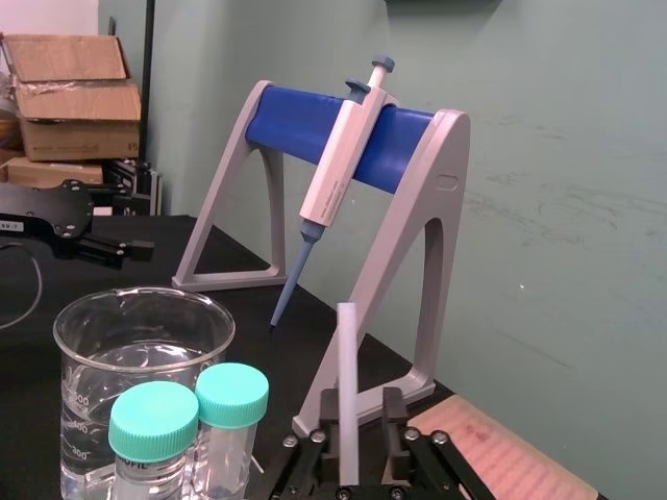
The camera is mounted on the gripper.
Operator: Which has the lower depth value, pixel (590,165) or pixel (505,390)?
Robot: pixel (590,165)
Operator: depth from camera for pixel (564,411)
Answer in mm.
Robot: 618
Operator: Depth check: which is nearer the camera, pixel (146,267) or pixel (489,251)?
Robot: pixel (146,267)
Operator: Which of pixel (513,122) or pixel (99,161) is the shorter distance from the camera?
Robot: pixel (513,122)
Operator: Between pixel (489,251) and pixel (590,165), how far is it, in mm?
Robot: 194
